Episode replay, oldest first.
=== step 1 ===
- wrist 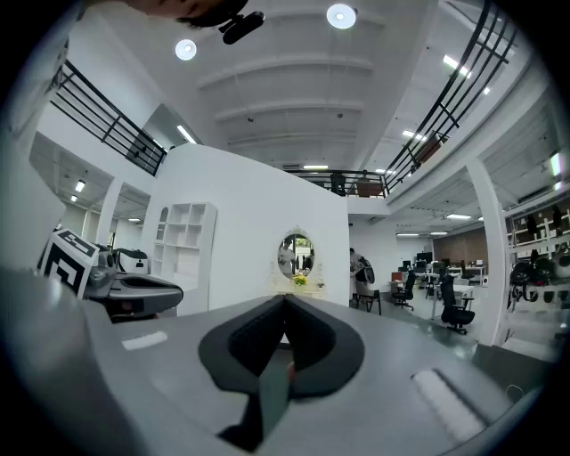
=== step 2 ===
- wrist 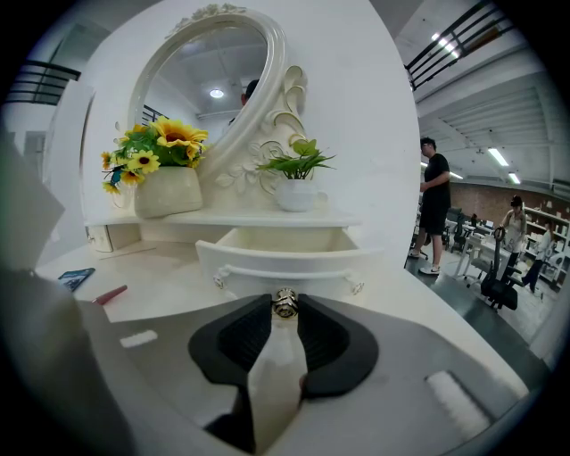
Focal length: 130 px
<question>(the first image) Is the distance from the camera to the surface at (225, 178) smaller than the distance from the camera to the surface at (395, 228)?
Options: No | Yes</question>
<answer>Yes</answer>
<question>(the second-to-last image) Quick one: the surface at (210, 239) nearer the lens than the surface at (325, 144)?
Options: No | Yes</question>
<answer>Yes</answer>
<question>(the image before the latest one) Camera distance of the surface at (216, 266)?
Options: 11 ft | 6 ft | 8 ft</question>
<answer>6 ft</answer>
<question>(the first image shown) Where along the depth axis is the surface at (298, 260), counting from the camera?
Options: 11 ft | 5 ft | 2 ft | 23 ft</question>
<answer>5 ft</answer>
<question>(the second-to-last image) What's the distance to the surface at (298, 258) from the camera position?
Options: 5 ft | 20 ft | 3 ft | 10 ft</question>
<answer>5 ft</answer>
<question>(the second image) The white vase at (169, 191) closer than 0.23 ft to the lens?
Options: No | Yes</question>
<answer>No</answer>
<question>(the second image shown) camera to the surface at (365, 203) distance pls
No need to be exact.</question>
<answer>1 ft</answer>
